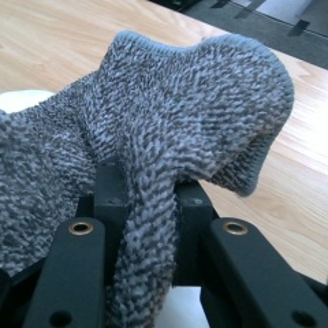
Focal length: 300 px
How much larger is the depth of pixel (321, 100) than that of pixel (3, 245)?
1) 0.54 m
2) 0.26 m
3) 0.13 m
2)

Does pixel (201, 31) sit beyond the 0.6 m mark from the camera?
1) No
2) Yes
1)

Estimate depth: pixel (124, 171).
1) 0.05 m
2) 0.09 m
2)

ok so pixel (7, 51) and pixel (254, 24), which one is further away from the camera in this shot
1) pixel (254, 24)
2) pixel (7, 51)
1)

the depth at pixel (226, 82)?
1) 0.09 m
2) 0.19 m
1)

